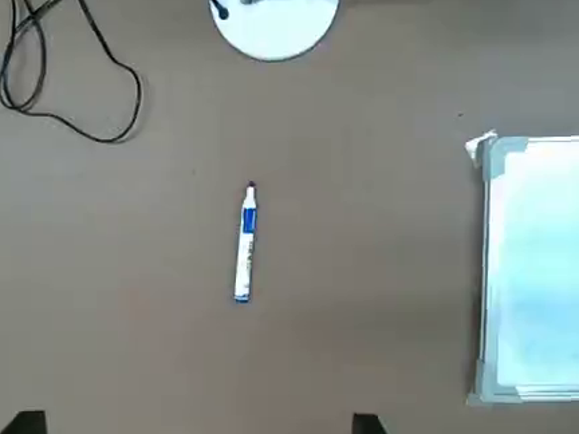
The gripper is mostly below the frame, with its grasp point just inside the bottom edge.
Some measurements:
The marker at 249,205, relative to the gripper: left side or right side?
A. left B. right
B
What's the forward offset of the marker at 249,205 from the fingertips along the tool axis?
A. 264 millimetres B. 434 millimetres C. 160 millimetres
B
Gripper vs the marker at 249,205 in the camera picture: move up or move down to point straight at it?
A. up B. down
A
